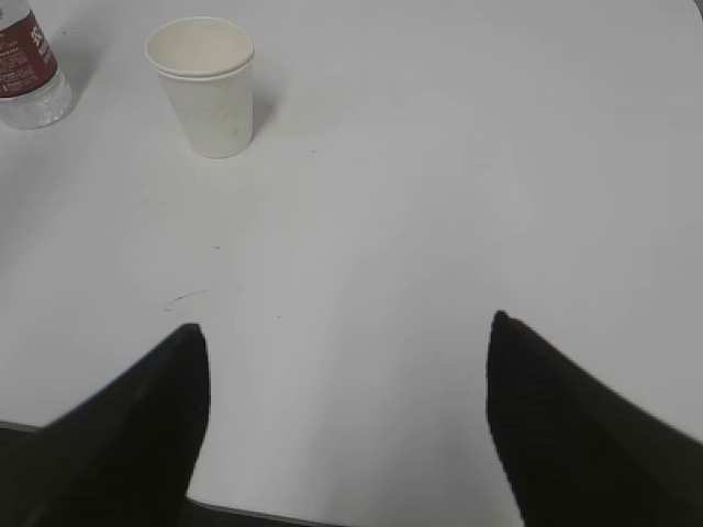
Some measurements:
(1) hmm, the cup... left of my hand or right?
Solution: Going by the photo, left.
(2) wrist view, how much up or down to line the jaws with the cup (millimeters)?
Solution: Move 17 millimetres up.
